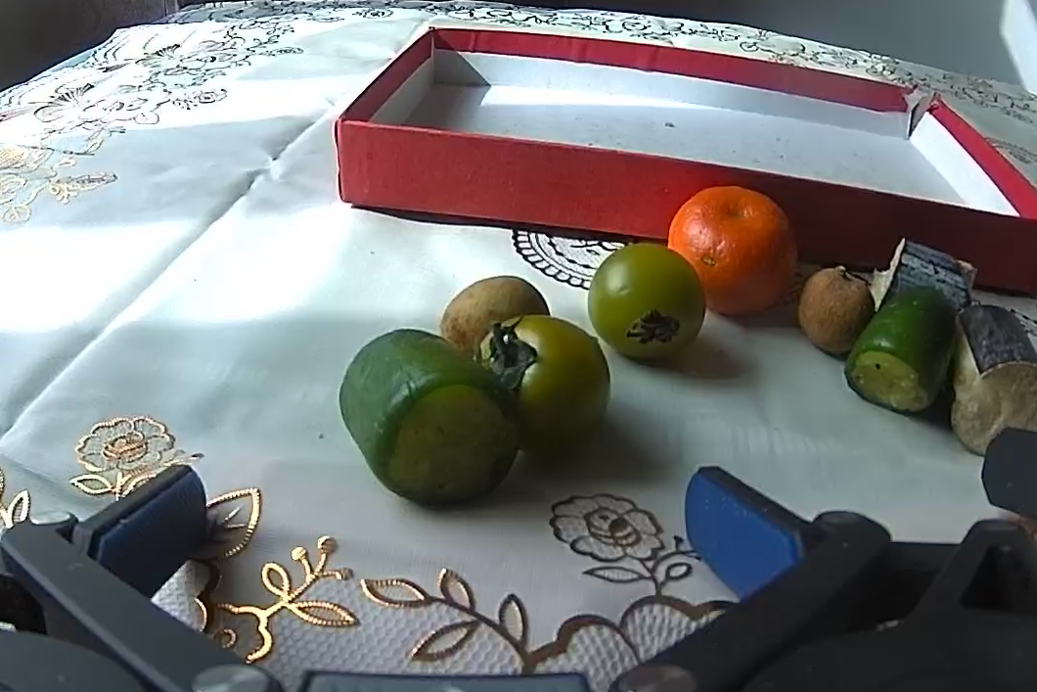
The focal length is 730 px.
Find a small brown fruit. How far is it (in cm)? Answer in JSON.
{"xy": [834, 303], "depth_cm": 20.2}
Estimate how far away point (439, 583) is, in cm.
13.6
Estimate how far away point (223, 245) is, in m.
0.263
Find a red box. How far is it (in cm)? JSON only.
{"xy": [572, 154], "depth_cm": 24.8}
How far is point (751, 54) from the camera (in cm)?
54.2
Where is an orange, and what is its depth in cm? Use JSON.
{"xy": [736, 233], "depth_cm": 21.7}
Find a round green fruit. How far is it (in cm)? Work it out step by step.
Pixel: (649, 299)
Edges: (588, 301), (704, 301)
Size in pixels = 704 − 588 = 116 px
Physical size ≈ 3.4 cm
Distance = focal length × physical size / size in pixels = 730 × 3.4 / 116 = 21.4 cm
